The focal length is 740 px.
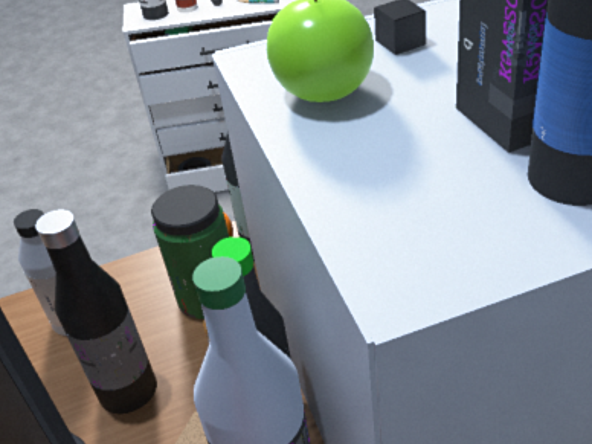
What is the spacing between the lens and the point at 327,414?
63.1 centimetres

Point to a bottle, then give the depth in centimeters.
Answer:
(254, 418), 51.0 centimeters

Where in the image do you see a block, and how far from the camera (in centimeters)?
(400, 25), 61.4 centimeters

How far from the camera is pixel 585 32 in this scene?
389 millimetres

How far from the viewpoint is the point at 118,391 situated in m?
0.74

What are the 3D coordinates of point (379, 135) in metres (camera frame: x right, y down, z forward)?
(0.061, -0.064, 0.545)

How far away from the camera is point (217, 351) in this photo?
19.53 inches

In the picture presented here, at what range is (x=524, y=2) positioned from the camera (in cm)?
43.8

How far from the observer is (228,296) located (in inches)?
18.12

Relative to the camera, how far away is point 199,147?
7.944 ft

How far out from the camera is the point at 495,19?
47.1cm

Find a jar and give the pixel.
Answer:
(186, 238)

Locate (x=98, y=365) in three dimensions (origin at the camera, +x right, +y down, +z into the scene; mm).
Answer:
(-184, 134, 713)
